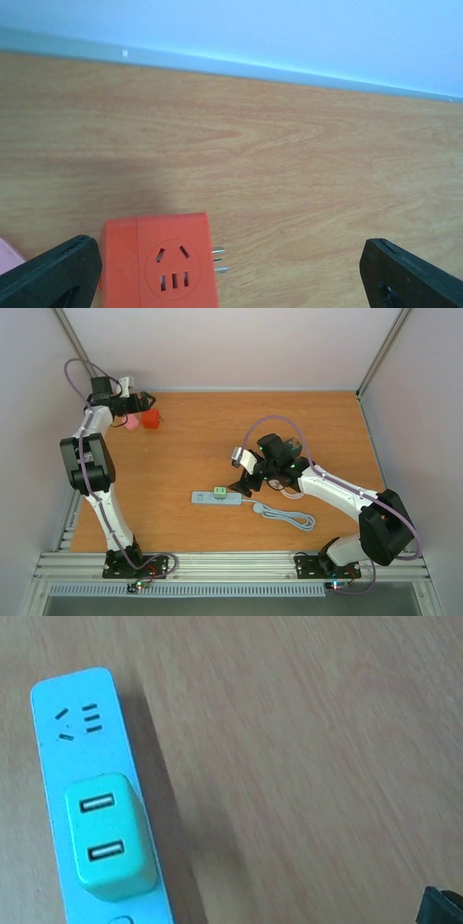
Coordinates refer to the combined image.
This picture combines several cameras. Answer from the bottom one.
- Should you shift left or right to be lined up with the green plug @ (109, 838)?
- left
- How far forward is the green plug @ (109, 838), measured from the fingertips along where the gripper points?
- 6.2cm
